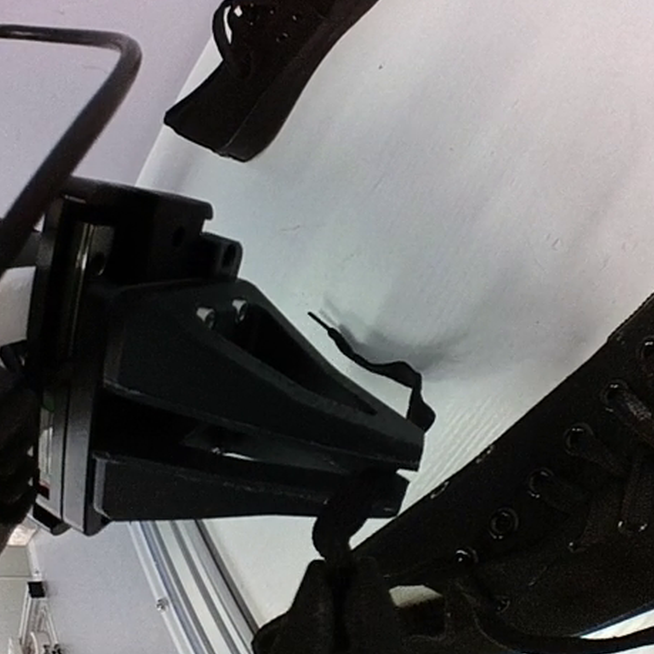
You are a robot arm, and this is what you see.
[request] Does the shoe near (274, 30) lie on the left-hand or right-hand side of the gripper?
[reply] Left.
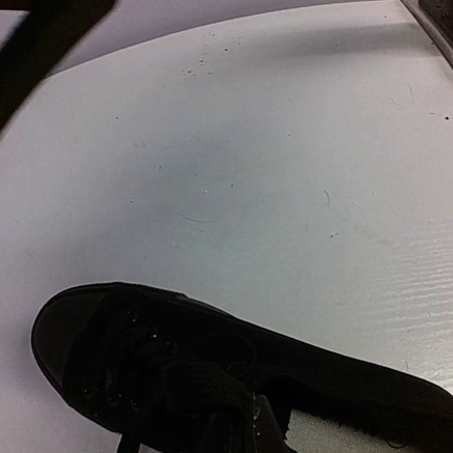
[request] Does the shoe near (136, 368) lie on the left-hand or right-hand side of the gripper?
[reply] Left.
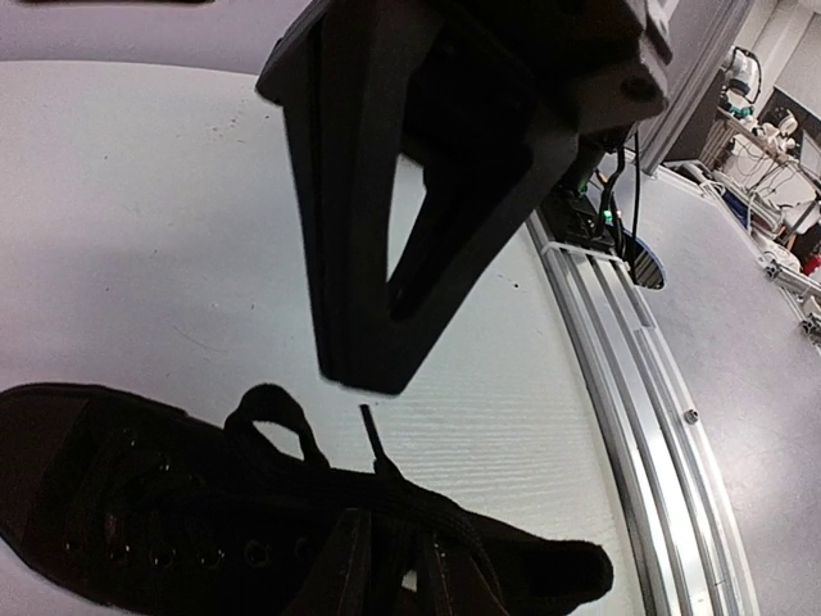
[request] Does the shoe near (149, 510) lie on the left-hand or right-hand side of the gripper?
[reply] Left.
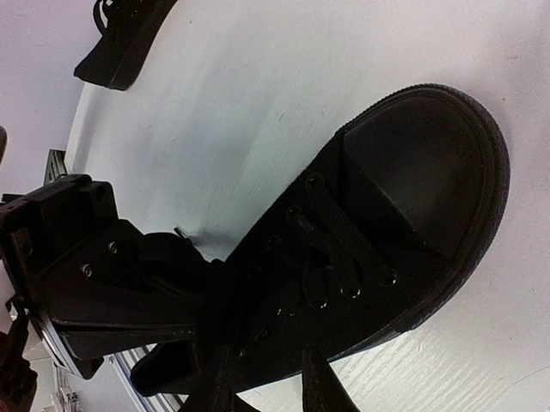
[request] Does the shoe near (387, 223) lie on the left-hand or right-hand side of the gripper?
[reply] Right.
